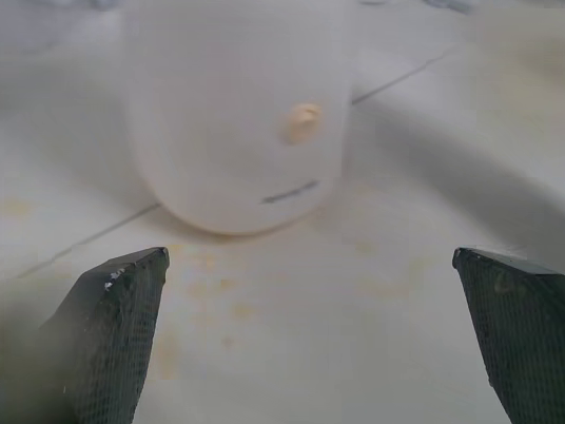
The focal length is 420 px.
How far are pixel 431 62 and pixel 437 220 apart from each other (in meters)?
0.21

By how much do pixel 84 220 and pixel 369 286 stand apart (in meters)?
0.18

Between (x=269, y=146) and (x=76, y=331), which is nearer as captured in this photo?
(x=76, y=331)

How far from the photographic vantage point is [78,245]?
240mm

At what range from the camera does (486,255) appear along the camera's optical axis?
0.09 metres

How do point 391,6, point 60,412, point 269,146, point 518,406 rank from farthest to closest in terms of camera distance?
point 391,6 > point 269,146 > point 518,406 > point 60,412

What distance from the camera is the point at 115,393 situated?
0.07m

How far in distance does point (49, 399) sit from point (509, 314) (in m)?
0.08

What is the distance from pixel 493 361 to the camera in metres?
0.08

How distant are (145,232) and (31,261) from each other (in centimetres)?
6.5

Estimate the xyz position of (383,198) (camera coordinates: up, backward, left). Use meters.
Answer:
(0.009, -0.291, -0.069)

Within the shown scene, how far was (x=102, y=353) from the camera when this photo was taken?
0.06 metres

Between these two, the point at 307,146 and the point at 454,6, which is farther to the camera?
the point at 454,6

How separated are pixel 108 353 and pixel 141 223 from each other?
202 mm

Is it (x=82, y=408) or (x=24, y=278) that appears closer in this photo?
(x=82, y=408)

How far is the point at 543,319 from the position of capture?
0.07 meters

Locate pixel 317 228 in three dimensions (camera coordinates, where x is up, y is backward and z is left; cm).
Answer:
(-1.1, -26.8, -2.2)

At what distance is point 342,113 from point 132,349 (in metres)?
0.19

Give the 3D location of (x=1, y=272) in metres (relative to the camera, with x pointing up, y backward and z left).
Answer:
(-0.033, -0.223, 0.155)

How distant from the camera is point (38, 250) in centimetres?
23.4

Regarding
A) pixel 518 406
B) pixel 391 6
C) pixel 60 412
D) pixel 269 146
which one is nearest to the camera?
pixel 60 412

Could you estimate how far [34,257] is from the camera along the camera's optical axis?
0.23m

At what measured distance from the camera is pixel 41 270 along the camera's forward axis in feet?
0.74
